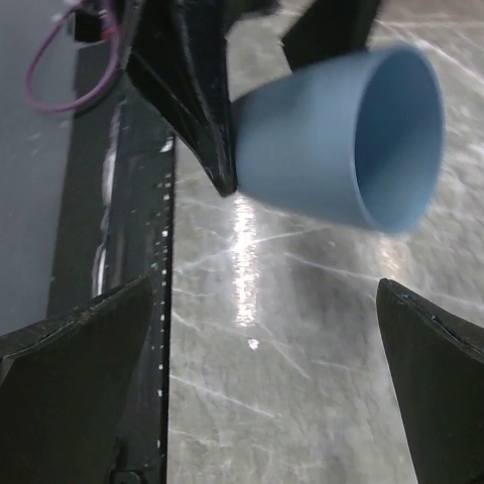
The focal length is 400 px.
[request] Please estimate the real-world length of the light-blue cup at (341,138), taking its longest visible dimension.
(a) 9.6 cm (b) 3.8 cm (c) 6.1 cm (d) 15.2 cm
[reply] a
